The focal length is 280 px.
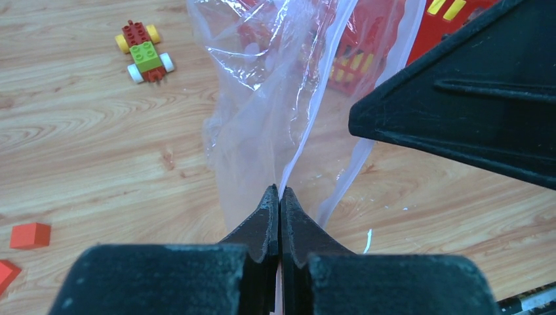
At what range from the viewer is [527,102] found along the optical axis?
83mm

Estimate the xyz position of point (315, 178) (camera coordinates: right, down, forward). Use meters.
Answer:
(0.044, 0.025, 0.394)

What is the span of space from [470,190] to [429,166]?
65 mm

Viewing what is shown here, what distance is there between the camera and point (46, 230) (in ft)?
1.111

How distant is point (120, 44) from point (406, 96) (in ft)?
1.534

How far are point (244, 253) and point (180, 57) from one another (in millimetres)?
485

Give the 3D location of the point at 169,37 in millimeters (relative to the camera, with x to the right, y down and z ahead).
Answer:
(-189, -204, 469)

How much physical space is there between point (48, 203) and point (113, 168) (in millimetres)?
85

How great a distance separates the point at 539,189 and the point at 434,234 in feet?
0.616

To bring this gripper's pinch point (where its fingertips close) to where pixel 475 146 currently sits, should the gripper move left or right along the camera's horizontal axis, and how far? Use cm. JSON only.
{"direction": "right", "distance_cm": 6.6}

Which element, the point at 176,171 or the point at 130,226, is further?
the point at 176,171

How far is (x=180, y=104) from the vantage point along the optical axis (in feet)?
1.388

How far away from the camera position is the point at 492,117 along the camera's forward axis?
0.293 ft

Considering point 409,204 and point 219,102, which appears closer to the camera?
point 409,204

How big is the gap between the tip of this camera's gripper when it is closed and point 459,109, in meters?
0.089

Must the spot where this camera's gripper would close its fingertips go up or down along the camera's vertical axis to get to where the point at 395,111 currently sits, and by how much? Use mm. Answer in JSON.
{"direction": "up", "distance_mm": 35}

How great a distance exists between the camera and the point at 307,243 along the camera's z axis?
0.079 meters

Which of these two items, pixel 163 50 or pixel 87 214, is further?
pixel 163 50

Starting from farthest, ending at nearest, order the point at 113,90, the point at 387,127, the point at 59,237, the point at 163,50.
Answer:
the point at 163,50 > the point at 113,90 > the point at 59,237 > the point at 387,127

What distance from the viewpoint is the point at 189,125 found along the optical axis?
41.1cm

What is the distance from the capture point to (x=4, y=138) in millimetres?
385

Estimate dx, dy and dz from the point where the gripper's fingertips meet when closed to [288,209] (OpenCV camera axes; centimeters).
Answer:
(0.4, 0.2, -4.1)

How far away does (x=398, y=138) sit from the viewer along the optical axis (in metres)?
0.106

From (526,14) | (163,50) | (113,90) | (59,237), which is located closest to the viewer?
(526,14)

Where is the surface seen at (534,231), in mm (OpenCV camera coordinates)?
(346, 98, 385)

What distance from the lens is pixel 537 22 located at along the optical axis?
3.02 inches
